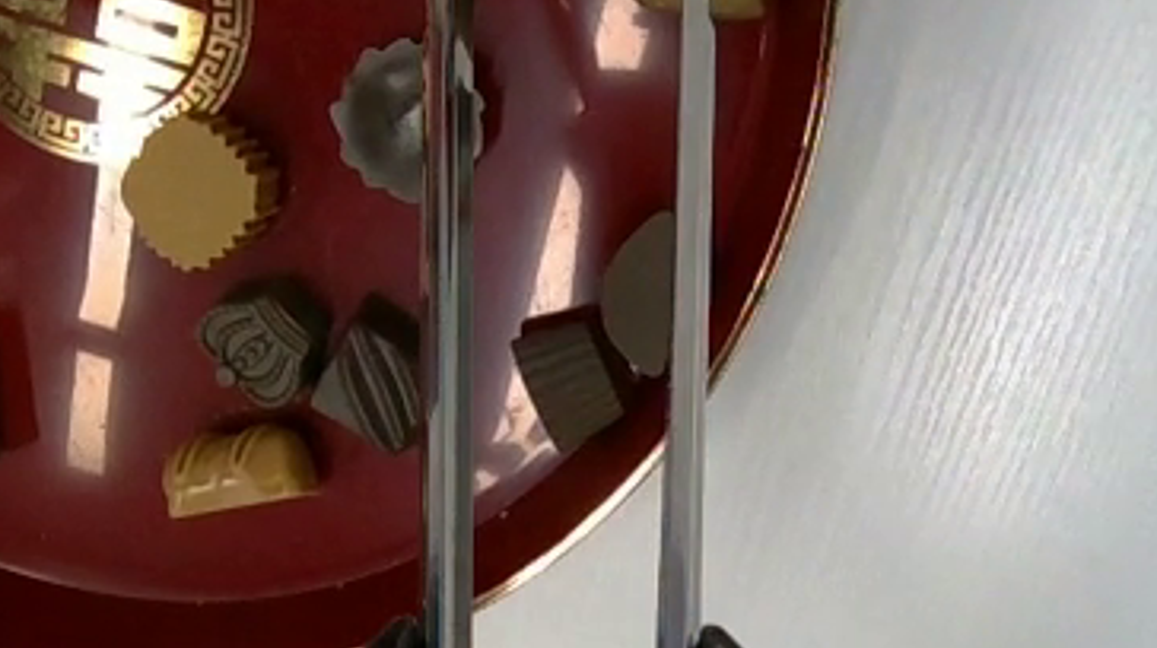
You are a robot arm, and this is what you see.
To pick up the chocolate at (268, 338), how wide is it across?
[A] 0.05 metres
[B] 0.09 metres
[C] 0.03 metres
C
